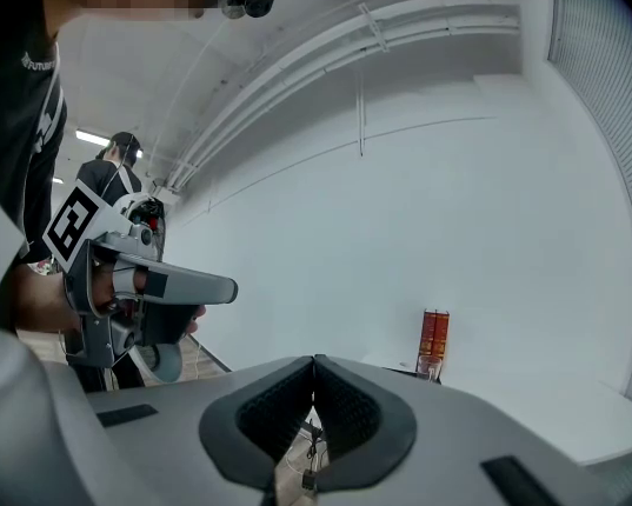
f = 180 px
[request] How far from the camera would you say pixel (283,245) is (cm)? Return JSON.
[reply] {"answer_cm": 139.7}
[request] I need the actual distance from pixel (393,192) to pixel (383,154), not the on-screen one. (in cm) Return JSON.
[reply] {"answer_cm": 28.9}
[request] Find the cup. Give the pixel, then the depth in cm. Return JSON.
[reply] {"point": [428, 368], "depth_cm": 49.0}
